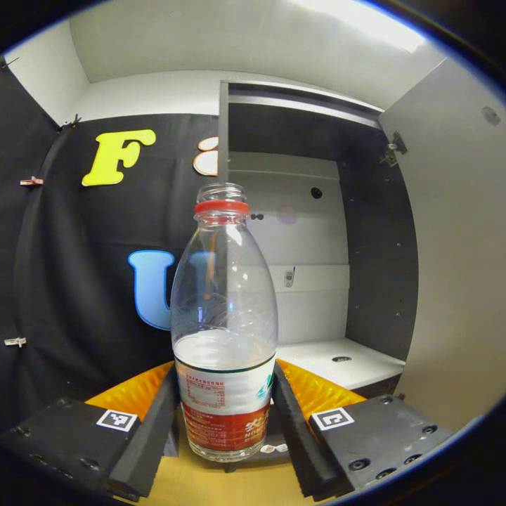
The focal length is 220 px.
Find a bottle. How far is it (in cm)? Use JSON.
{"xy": [225, 330], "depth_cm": 10.1}
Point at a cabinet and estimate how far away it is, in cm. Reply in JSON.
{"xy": [309, 246], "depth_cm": 55.6}
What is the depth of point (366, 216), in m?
0.468
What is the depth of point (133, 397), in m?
0.087
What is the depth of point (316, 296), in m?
0.542
